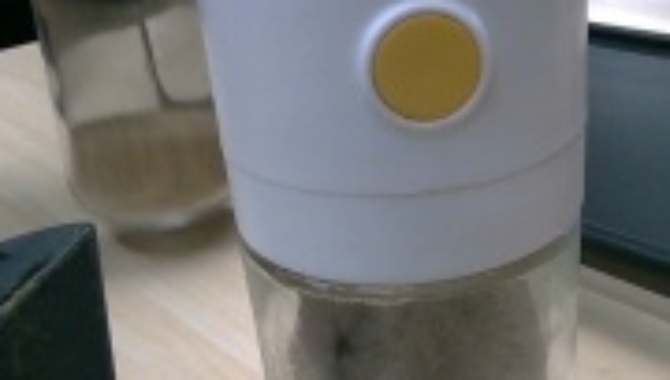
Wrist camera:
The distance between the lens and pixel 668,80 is 0.401 m.
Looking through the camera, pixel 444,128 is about 0.115 m away.
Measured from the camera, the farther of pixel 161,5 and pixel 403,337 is pixel 161,5.
